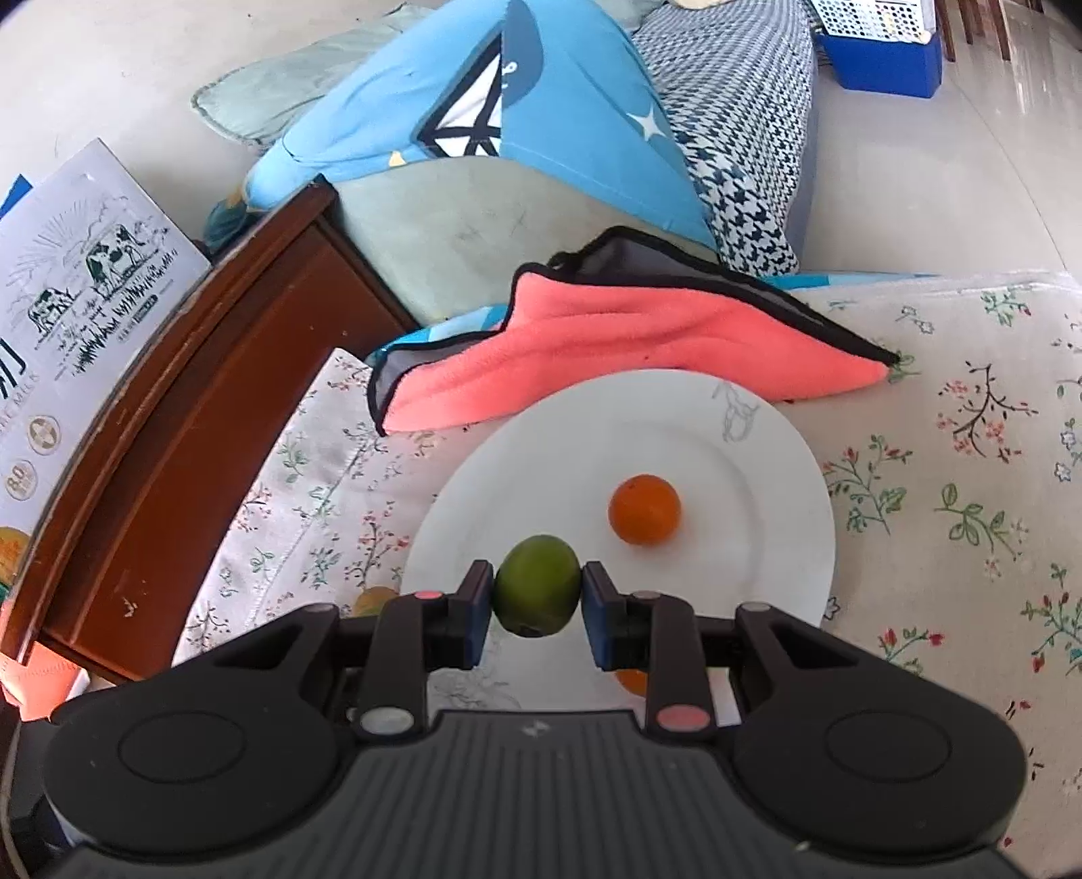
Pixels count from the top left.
the orange located at (x=644, y=508) grip opening (centimeters): 3.0
Euclidean the plate located at (x=753, y=535)–the green fruit located at (x=535, y=599) (centimeters): 10.6
more remote of the plate and the pink cloth located at (x=569, y=334): pink cloth
camera-to-orange located at (x=644, y=508) distance (centimeters): 19.6
